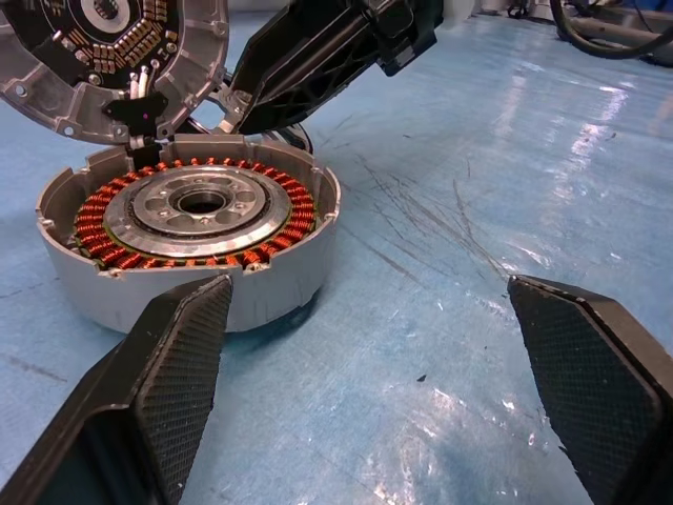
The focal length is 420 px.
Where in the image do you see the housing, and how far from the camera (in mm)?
(188, 226), 130 mm

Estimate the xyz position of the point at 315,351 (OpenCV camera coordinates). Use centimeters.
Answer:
(-0.6, 3.1, 13.3)

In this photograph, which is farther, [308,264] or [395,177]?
[395,177]

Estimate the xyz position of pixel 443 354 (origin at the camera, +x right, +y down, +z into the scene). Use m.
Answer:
(0.035, 0.032, 0.136)

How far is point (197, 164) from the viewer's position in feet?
0.55

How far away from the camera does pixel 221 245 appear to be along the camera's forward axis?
0.405 ft

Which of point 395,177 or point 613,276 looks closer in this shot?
point 613,276

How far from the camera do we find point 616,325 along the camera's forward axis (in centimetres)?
6.8

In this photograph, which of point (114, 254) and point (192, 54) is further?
point (192, 54)

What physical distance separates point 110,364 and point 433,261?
13.7cm

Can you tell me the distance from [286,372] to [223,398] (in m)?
0.02

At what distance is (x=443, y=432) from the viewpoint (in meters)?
0.11

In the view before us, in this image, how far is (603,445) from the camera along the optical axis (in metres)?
0.07

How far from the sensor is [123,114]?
153 mm

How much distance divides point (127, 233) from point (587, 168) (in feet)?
0.94

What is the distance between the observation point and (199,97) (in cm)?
17.3

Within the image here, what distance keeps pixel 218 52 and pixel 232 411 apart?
0.471 ft

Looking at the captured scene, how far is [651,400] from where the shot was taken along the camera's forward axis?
0.06 metres
